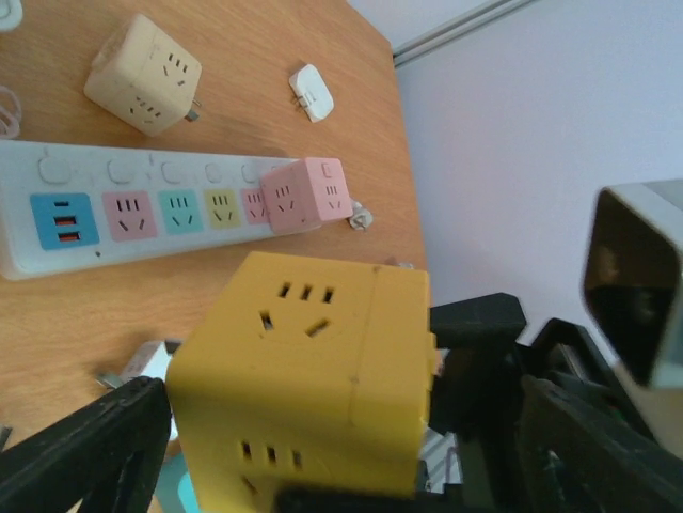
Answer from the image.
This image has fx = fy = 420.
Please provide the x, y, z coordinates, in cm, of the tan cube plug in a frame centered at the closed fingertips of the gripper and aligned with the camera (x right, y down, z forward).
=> (-13.6, -15.4, 19.2)
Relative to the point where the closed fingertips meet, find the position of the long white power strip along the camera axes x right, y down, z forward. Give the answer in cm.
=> (-16.3, -6.3, 16.7)
